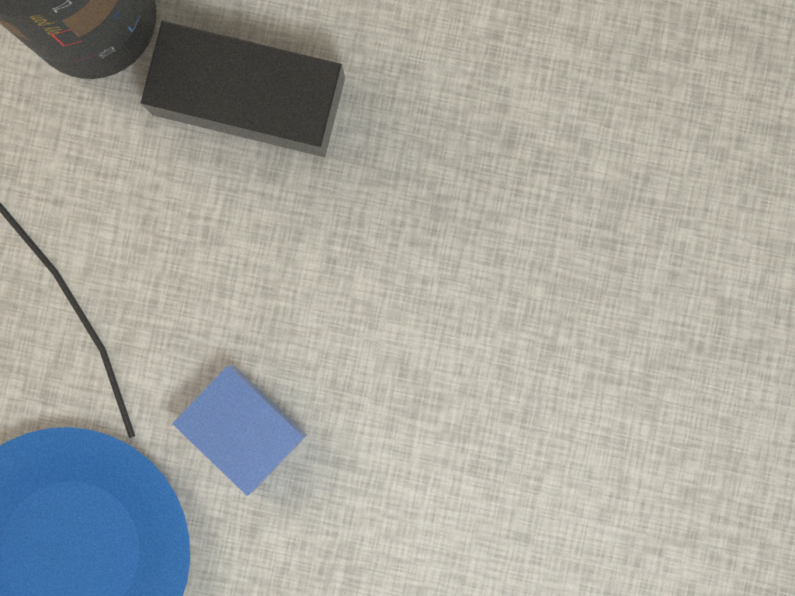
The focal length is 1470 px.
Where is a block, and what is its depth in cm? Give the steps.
Location: (239, 429)
Edges: (201, 392), (277, 465)
Apparent span = sqrt((277 - 201)^2 + (465 - 392)^2) = 105 px
Physical span: about 5.8 cm
Depth = focal length * physical span / apparent span = 1470 * 5.8 / 105 = 81.2 cm
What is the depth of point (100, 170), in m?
0.843
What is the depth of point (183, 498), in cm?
83.3
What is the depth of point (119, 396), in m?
0.833
